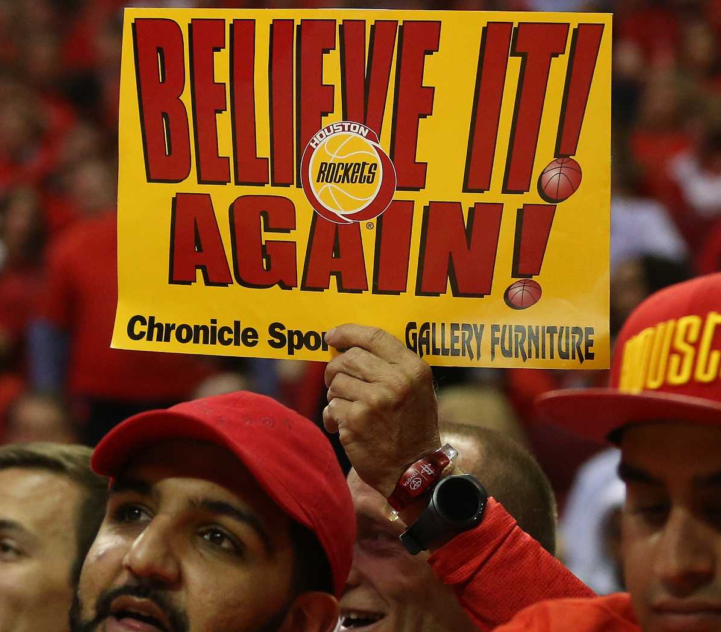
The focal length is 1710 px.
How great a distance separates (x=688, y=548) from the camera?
1.58m

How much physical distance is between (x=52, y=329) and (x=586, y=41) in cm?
455

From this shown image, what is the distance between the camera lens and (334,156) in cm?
225

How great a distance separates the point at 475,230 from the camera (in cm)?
220

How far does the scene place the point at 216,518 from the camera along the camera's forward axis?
6.53 feet

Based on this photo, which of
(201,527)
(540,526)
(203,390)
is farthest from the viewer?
(203,390)

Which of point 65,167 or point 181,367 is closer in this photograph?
point 181,367

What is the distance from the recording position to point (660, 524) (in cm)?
163

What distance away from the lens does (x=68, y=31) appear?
1263 cm

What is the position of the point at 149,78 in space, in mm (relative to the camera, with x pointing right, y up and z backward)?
(-289, 325, -2342)

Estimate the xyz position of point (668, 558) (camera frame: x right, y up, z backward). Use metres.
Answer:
(0.28, -0.22, -1.58)

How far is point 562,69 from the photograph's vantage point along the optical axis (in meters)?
2.21

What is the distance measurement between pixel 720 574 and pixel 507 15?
886 mm

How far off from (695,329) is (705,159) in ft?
19.0

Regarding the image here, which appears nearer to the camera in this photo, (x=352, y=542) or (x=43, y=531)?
(x=352, y=542)

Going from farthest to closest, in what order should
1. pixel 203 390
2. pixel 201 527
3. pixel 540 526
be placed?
pixel 203 390 → pixel 540 526 → pixel 201 527

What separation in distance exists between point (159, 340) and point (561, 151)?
0.60 meters

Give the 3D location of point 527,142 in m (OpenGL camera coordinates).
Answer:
(0.22, 0.22, -2.21)

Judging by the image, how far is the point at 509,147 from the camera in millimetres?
2213

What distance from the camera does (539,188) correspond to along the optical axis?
219cm

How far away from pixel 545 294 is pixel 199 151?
515mm

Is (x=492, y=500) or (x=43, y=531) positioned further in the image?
(x=43, y=531)

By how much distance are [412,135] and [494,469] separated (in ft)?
1.67
